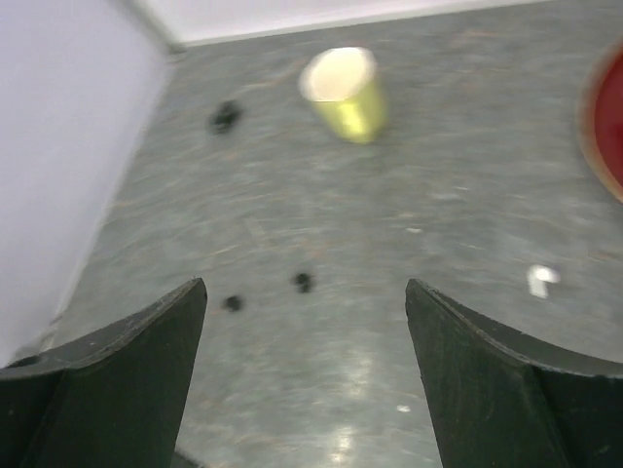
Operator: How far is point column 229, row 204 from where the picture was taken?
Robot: 61.8 cm.
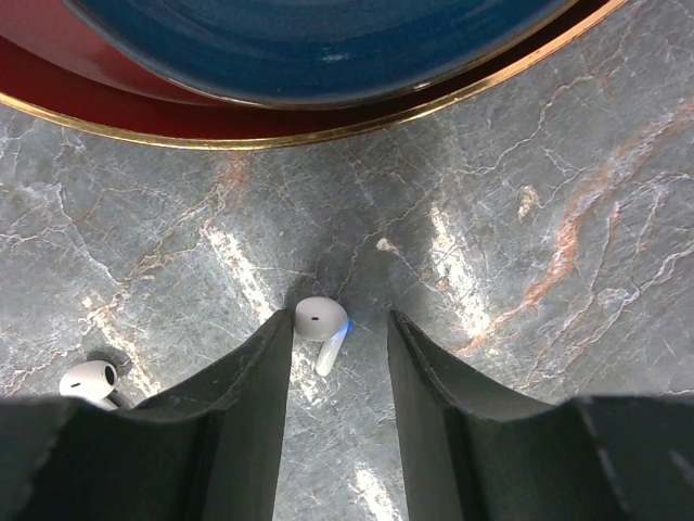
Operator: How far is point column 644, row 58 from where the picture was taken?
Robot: 12.3 cm.
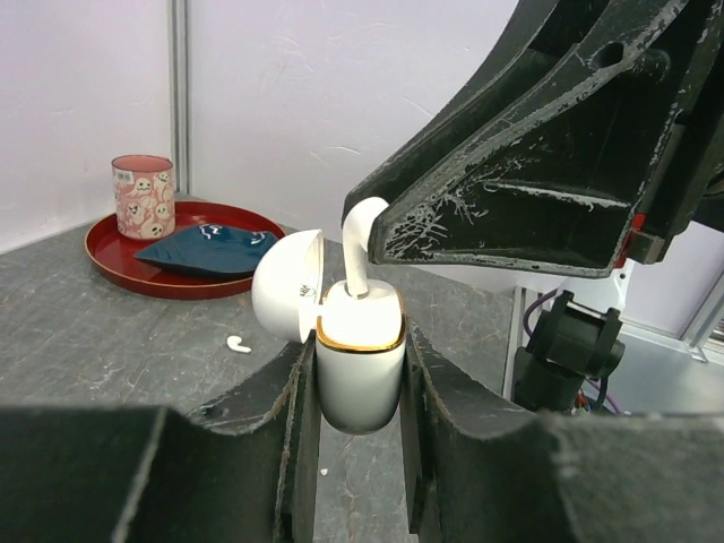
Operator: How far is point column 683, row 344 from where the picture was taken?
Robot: 73.0 cm.
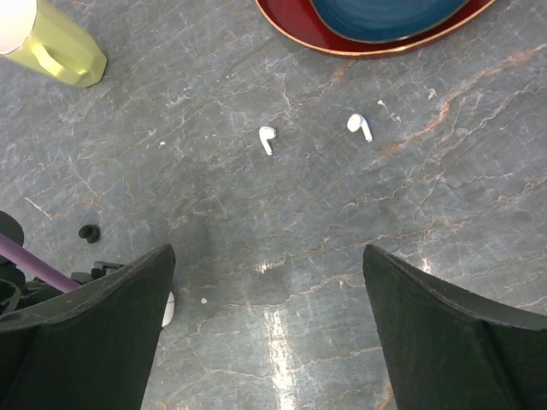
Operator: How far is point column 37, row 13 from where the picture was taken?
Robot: 36.6 cm.
